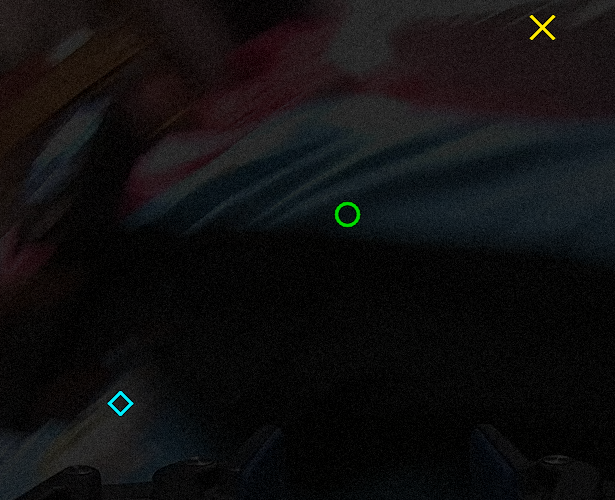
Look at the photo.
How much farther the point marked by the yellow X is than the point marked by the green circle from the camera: 314 mm.
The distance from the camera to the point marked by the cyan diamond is 365 mm.
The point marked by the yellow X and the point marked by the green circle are 535 mm apart.
